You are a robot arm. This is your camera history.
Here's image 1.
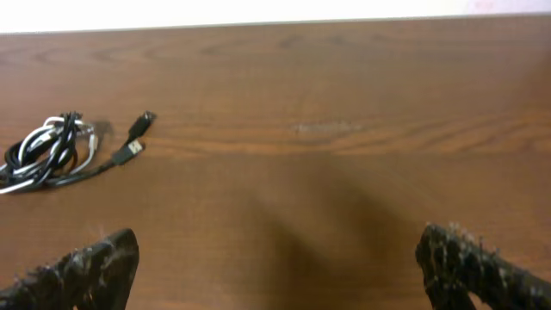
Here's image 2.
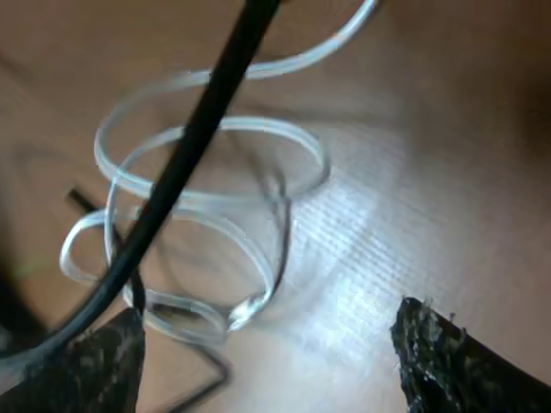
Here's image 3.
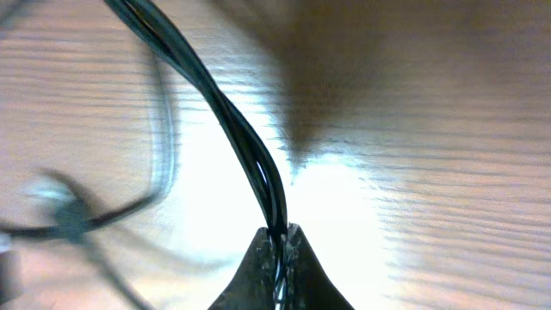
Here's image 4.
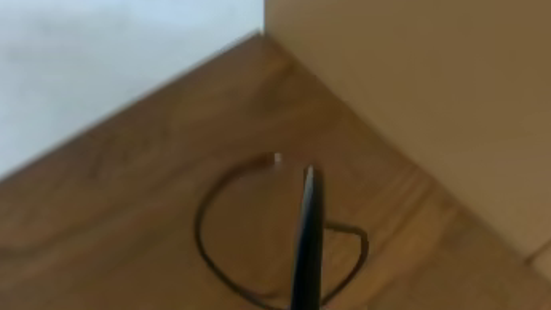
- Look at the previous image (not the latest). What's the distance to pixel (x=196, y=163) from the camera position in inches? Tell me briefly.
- Approximately 5.0 in.
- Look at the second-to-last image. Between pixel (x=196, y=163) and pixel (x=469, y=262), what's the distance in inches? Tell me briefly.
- That's roughly 5.2 in.
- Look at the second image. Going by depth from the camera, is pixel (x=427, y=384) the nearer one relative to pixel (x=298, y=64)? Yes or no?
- yes
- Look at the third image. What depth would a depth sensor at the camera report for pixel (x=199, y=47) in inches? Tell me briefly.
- Looks like 4.1 in.
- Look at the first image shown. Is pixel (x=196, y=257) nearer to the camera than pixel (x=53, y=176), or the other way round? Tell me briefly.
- Pixel (x=196, y=257), it seems.
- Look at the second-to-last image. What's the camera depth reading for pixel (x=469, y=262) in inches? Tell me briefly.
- Looks like 5.0 in.
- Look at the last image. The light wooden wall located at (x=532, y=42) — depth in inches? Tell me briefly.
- It's roughly 14.8 in from the lens.
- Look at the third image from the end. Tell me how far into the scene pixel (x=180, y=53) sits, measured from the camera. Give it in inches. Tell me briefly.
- Roughly 7.4 in.
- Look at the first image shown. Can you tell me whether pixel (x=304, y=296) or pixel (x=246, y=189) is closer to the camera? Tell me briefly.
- Pixel (x=304, y=296) is nearer the lens.
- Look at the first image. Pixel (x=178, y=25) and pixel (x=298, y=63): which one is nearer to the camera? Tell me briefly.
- Pretty sure it's pixel (x=298, y=63).
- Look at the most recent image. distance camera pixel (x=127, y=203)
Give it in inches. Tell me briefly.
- I'd say 20.5 in.
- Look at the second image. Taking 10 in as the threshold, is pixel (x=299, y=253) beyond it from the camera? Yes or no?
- no
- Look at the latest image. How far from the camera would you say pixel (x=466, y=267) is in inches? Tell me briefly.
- 19.6 in, roughly.
